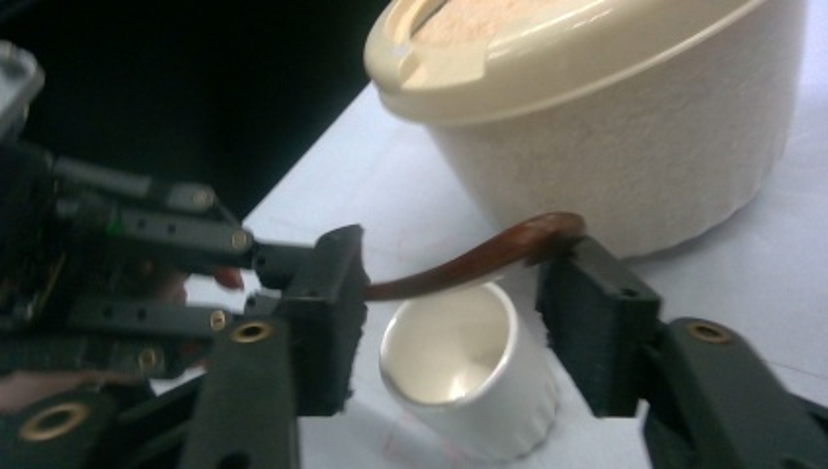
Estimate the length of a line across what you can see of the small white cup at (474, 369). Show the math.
Physical size ~ 5.3 cm
Edge pixels: (424, 420), (522, 322)
Apparent size = sqrt((522 - 424)**2 + (420 - 322)**2) = 139 px
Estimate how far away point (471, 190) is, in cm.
23.4
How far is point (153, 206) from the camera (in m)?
0.149
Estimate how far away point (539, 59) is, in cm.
13.4
